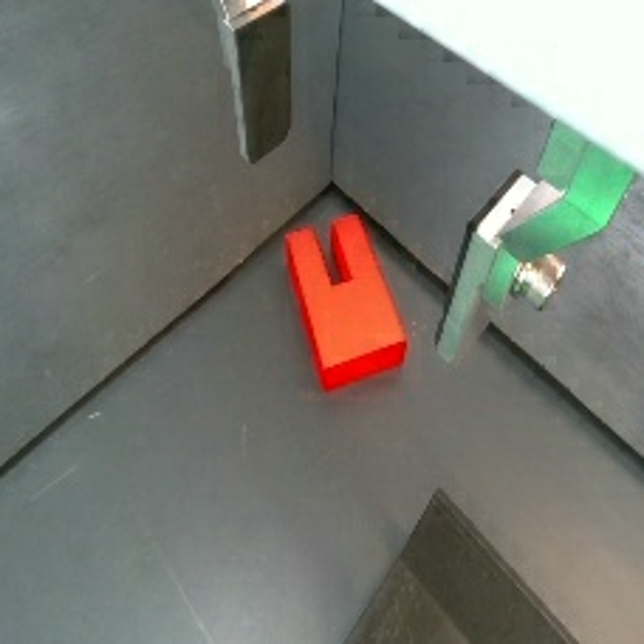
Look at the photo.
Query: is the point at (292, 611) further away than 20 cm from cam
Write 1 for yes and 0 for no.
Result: 1
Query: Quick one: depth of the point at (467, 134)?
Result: It's about 34.3 cm away.
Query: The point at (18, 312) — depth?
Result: 28.5 cm.
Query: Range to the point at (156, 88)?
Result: I'd say 32.1 cm.
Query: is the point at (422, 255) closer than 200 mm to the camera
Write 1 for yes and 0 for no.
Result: 0
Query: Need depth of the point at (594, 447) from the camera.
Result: It's 30.0 cm away.
